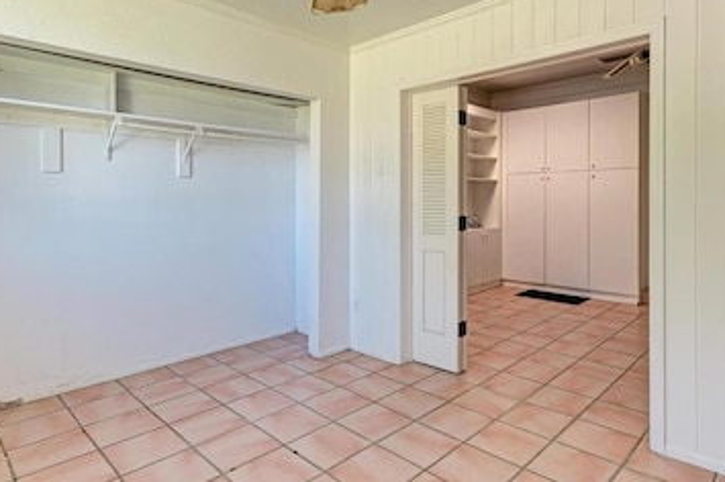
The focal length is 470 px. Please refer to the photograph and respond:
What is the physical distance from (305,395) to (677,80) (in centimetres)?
267

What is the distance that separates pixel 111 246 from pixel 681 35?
3.54 m

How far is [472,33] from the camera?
2.88m

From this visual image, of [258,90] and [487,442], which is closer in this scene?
[487,442]

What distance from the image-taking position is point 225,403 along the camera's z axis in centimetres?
296

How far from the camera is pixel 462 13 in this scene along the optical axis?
2902mm

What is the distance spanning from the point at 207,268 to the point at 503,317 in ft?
9.37

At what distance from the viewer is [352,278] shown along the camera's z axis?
3.91m

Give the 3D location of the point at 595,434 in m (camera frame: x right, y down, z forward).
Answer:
(1.21, 0.98, 2.50)

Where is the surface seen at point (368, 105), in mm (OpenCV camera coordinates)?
(54, -1102, 3665)

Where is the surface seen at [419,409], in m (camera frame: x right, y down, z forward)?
(0.34, 0.96, 2.84)

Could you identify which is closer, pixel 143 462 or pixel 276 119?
pixel 143 462

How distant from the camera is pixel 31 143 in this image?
289 centimetres

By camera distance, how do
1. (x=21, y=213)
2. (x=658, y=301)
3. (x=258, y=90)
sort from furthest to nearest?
(x=258, y=90)
(x=21, y=213)
(x=658, y=301)

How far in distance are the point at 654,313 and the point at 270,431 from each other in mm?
2042

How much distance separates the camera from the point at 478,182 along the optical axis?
604 cm

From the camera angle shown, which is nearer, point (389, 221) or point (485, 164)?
point (389, 221)

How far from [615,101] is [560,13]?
3.14 meters

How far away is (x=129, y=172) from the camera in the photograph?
10.8ft

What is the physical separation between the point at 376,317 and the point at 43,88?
269 cm

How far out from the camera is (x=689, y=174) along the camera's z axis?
2102mm

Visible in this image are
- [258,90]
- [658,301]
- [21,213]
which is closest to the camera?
[658,301]

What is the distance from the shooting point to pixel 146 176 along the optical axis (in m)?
3.38
